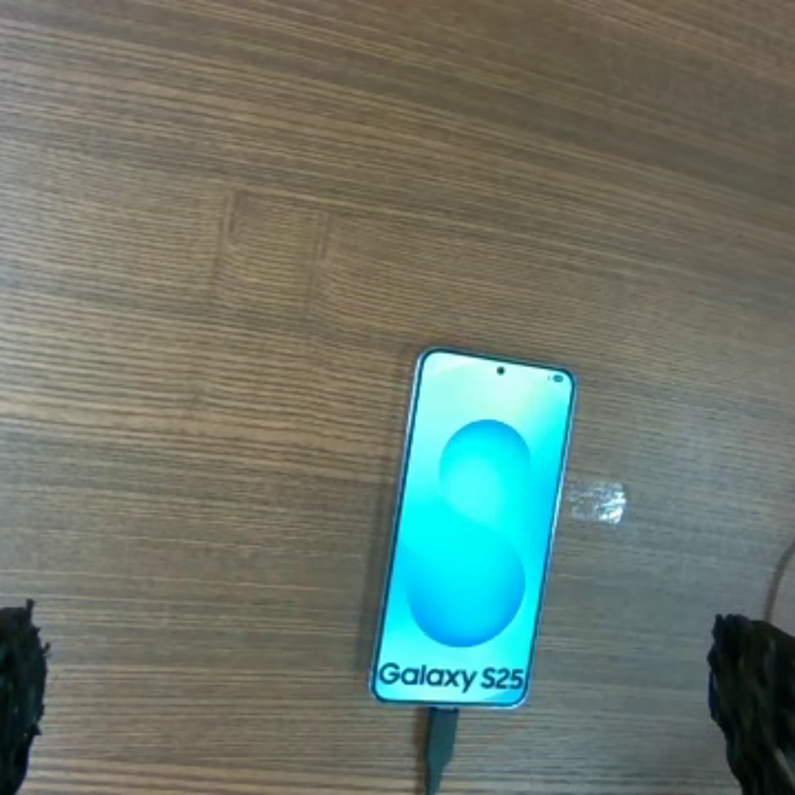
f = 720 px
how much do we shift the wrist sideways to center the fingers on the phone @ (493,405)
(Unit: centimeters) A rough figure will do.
Right 4 cm
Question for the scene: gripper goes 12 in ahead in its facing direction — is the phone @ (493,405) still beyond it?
No
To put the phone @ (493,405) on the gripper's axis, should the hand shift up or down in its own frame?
Down
